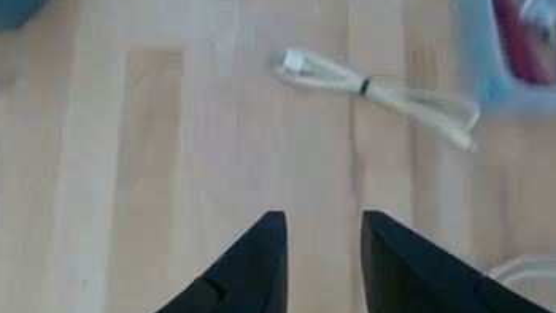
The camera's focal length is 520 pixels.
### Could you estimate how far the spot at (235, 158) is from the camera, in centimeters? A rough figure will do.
41 centimeters

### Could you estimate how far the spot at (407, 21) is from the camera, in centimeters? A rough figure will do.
44 centimeters

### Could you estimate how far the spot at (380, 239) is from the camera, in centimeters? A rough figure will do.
9 centimeters

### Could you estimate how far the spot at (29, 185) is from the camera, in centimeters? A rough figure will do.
41 centimeters

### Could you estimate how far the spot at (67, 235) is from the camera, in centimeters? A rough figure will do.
40 centimeters

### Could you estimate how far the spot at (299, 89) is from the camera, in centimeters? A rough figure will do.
43 centimeters

